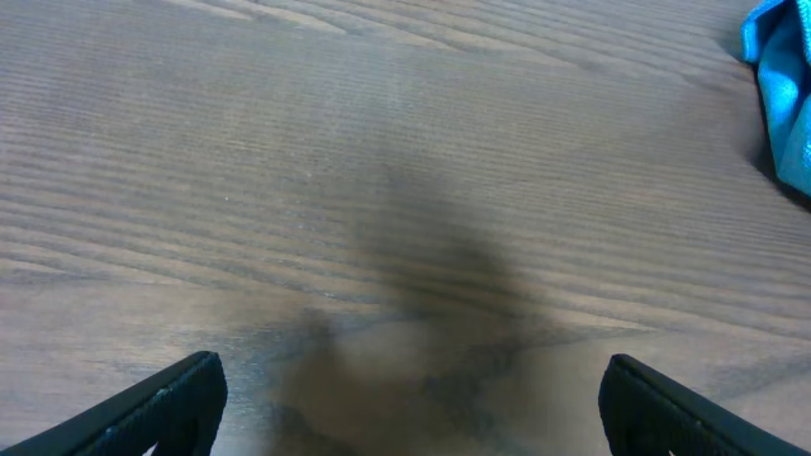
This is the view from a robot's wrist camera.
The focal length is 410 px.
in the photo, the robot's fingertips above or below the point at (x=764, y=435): above
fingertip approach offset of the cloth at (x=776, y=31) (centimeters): 25.9
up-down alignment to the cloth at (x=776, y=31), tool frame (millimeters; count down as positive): -71
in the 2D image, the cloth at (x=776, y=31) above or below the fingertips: above
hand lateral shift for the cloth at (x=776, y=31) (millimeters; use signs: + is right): 266
